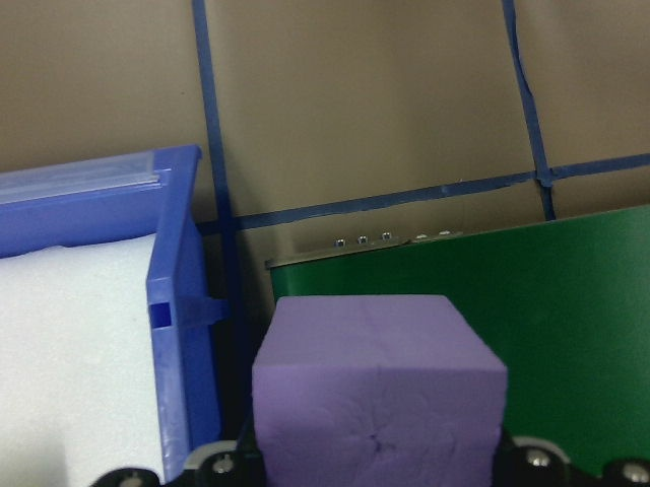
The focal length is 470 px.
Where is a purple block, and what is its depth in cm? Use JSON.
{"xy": [377, 391], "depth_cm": 11.3}
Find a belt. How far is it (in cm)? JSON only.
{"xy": [569, 303], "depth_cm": 26.9}
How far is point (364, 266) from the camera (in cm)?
26.4
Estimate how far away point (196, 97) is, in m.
0.318
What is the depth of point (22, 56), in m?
0.313
